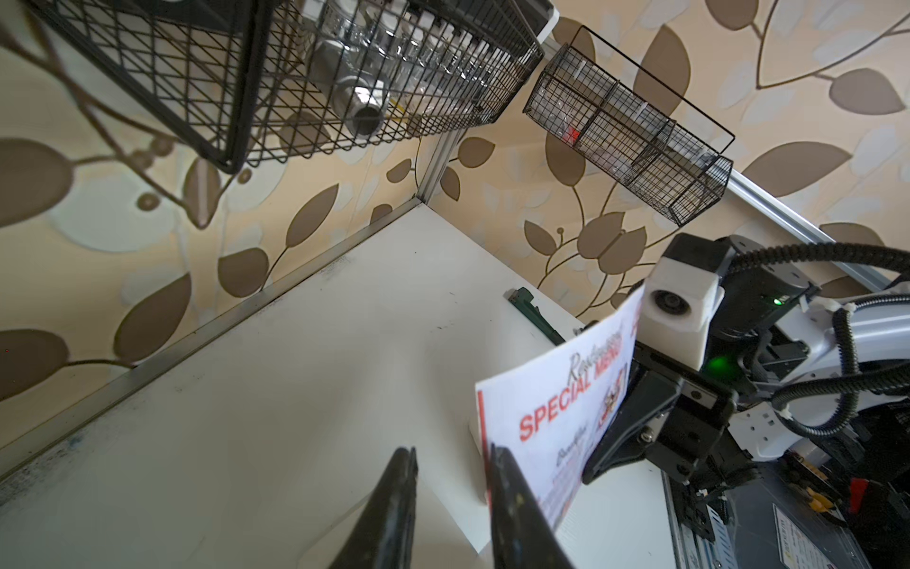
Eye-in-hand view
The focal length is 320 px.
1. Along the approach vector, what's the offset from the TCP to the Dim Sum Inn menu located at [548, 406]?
About 2 centimeters
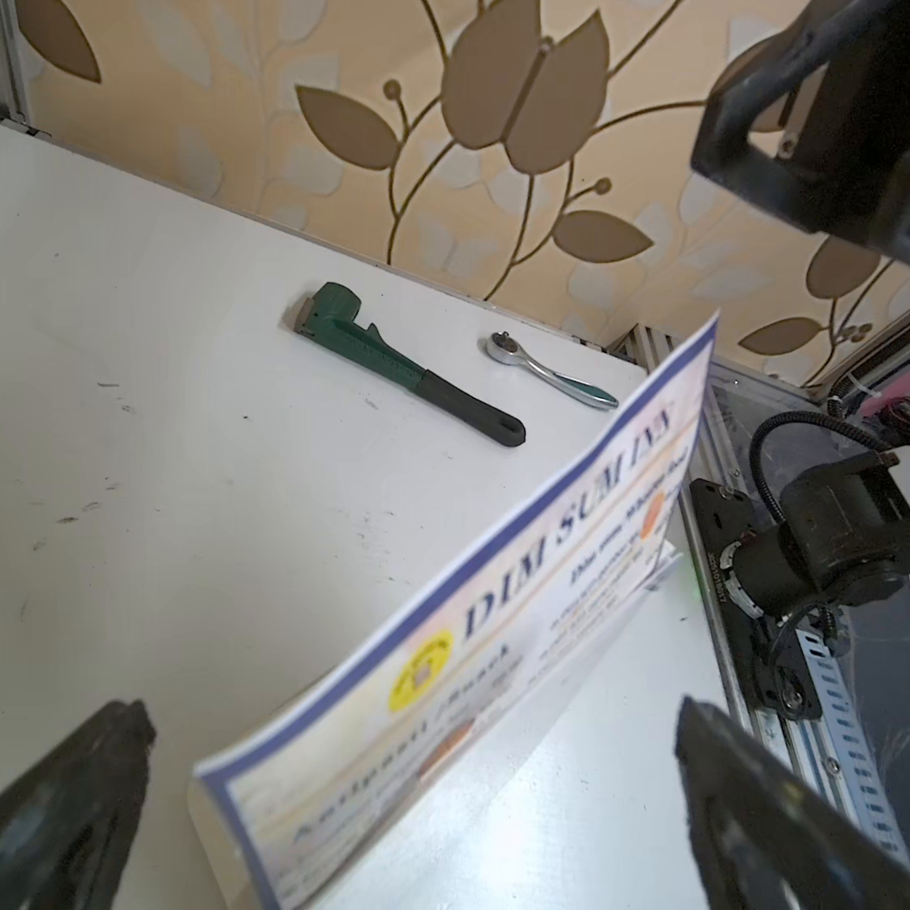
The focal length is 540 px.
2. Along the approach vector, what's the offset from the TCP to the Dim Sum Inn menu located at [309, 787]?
About 2 centimeters
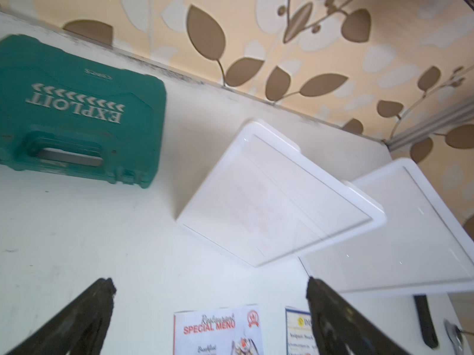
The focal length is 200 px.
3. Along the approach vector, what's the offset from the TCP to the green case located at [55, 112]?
About 22 centimeters
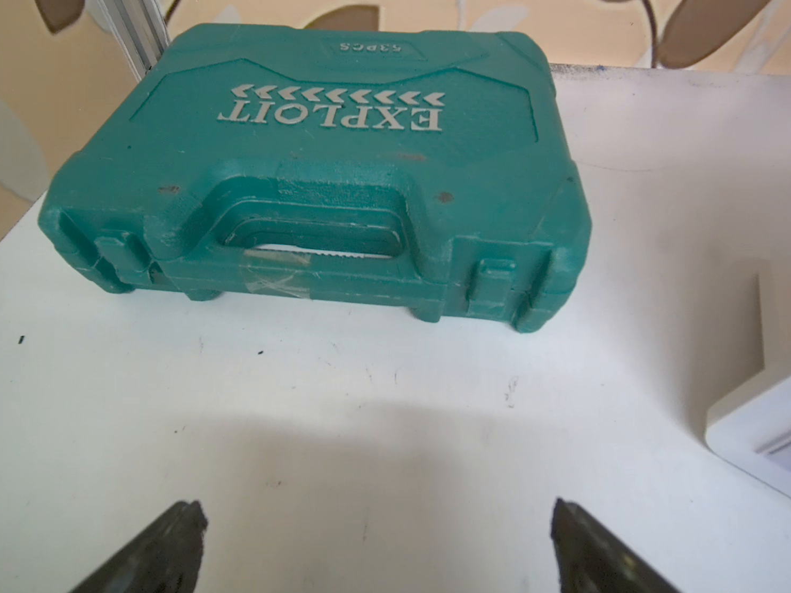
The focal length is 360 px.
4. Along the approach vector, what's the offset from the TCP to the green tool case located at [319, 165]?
About 12 centimeters
